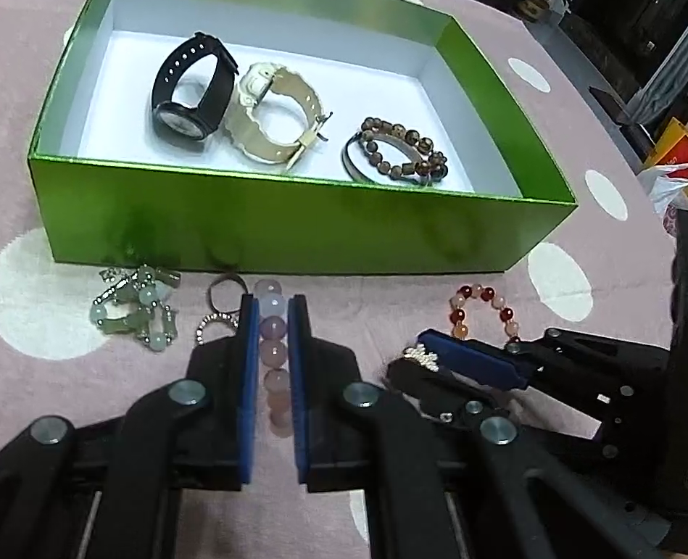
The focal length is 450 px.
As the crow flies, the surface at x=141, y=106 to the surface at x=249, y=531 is 24.4 centimeters.
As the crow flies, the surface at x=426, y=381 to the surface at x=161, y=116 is 19.6 centimeters.
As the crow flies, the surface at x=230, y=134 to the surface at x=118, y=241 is 10.8 centimeters.
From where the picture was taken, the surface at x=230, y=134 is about 24.9 centimeters away.
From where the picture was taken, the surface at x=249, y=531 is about 16.3 centimeters away.
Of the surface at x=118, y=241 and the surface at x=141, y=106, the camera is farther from the surface at x=141, y=106.
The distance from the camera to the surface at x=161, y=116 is 22.0 centimeters.
